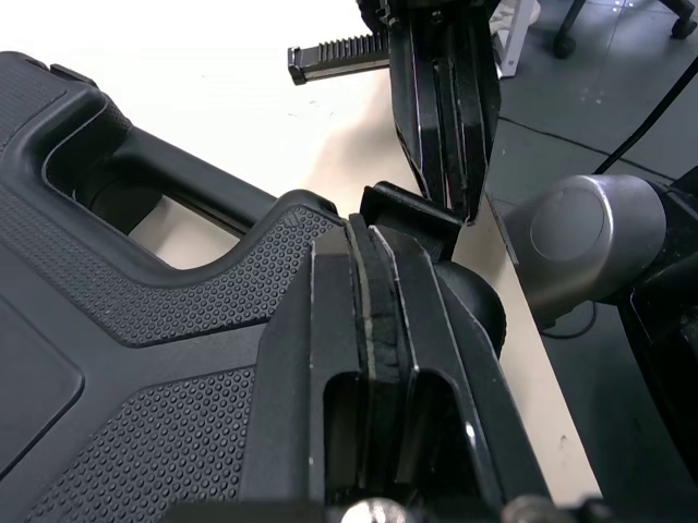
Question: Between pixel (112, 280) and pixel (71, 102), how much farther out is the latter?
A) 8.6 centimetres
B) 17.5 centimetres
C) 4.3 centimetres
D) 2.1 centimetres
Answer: C

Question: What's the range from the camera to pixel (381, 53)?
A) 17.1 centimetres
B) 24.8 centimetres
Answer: A

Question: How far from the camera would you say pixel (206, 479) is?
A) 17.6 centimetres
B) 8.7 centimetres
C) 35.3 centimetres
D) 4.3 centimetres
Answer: B

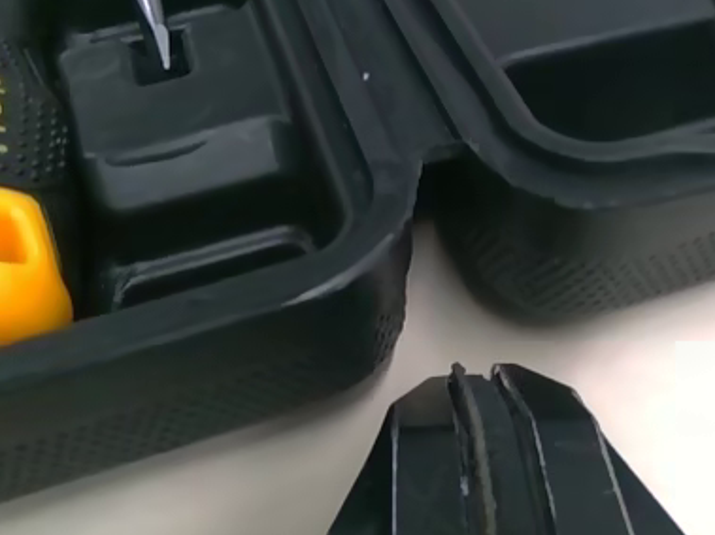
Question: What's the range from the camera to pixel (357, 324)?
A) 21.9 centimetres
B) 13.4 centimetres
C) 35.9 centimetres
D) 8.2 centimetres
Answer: D

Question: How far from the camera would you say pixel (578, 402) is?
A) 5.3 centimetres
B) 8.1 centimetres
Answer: B

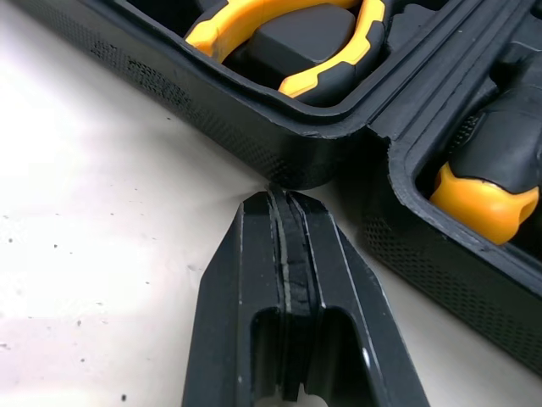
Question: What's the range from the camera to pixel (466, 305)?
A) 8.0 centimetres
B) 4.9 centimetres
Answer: A

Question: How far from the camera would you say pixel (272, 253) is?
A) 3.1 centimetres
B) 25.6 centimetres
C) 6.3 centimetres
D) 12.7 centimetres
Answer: C

